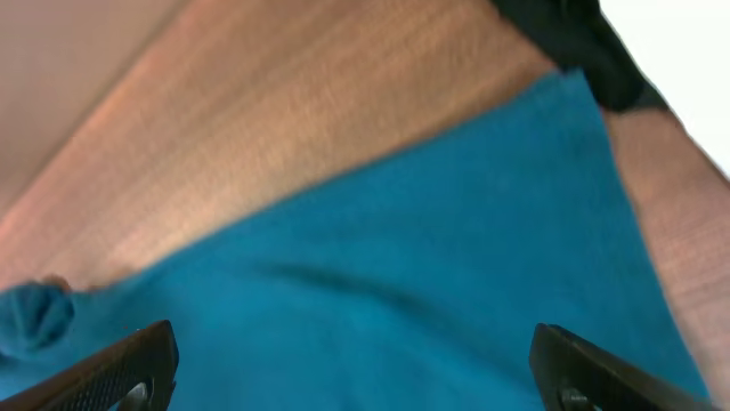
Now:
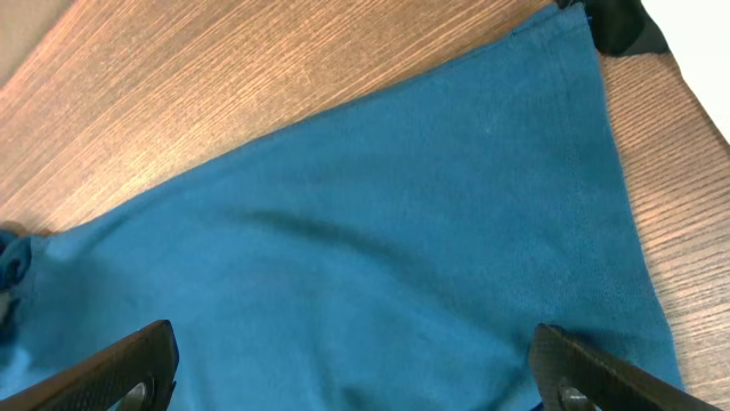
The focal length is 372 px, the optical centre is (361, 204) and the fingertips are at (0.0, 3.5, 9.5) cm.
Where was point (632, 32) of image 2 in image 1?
[632, 92]
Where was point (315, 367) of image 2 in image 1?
out of view
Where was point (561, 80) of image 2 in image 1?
[568, 138]
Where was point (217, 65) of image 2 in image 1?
[247, 131]
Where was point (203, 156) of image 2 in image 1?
[235, 216]
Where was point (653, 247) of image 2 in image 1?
[676, 296]
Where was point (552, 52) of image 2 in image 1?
[557, 113]
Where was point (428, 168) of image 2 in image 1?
[446, 223]
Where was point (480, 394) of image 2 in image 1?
out of view
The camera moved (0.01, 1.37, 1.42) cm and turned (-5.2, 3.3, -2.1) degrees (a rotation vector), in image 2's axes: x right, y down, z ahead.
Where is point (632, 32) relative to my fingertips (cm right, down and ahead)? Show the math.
In image 1: (632, 92)
Lens distortion: small
With the camera's turn undone = (632, 92) rotated by (5.2, -3.3, 2.1) degrees = (612, 69)
Disparity in y = 69 − 32 = 37 px
Pixels from centre = 69 − 204 = -135 px
Depth = (focal length × move down − pixels from centre × move ahead) ÷ disparity = (372 × 1.37 − (-135) × 1.42) ÷ 37 = (509.64 − (-191.7)) ÷ 37 = 701.34 ÷ 37 = 19.0 cm
Right of the camera ≈ 14.1 cm
Down from the camera ≈ -8.9 cm
Offset = (right, down, depth) − fingertips = (14.1, -8.9, 19.0) − (0.0, 3.5, 9.5) = (14.1, -12.4, 9.5) cm
Between the fingers? no
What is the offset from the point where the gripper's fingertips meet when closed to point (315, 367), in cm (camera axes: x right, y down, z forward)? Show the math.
In image 1: out of view, so can't triangulate
Depth ≈ 26.3 cm
Right of the camera = (x − centre x) × depth ÷ focal length = (315 − 361) × 26.3 ÷ 372 = -3.3 cm
Down from the camera = (y − centre y) × depth ÷ focal length = (367 − 204) × 26.3 ÷ 372 = 11.5 cm
Offset = (right, down, depth) − fingertips = (-3.3, 11.5, 26.3) − (0.0, 3.5, 9.5) = (-3.3, 8.0, 16.8) cm
Between the fingers? no
